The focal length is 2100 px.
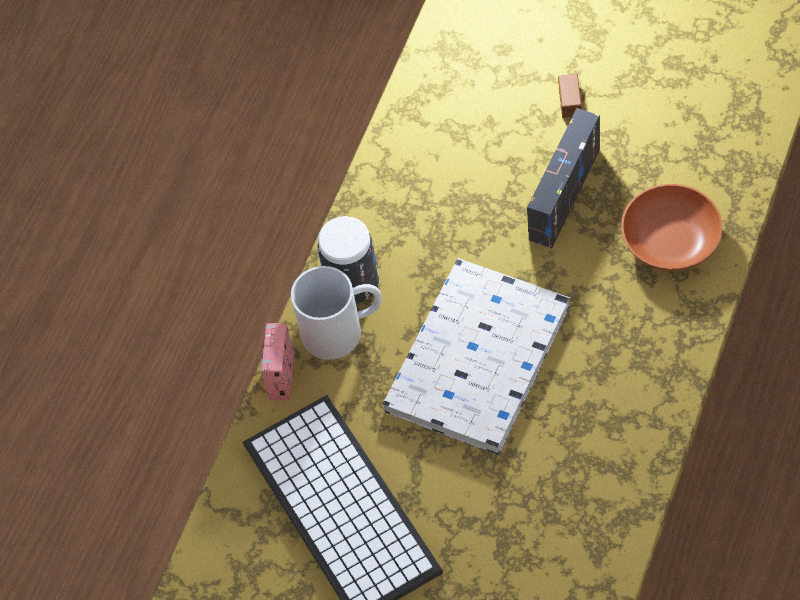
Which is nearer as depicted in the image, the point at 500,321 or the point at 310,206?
the point at 500,321

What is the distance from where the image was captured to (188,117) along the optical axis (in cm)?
402.9

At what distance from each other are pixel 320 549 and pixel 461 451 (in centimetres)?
23.1

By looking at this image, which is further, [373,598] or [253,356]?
[253,356]

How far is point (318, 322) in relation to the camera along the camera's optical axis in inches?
108.93

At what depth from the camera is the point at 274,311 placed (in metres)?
3.794

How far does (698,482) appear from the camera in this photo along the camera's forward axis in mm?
3555

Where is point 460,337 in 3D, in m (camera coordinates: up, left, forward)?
(-0.051, -0.082, 2.829)

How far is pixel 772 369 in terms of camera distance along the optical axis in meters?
3.652

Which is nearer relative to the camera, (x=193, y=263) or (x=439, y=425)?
(x=439, y=425)

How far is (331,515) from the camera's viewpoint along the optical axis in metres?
2.722

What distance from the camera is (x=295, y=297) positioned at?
110.34 inches

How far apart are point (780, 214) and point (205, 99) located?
3.665 ft

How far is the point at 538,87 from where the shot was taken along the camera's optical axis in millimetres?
3055

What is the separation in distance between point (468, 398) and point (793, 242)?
3.921ft

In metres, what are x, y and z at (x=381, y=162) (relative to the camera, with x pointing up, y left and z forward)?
(0.197, 0.027, 3.011)

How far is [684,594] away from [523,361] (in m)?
0.826
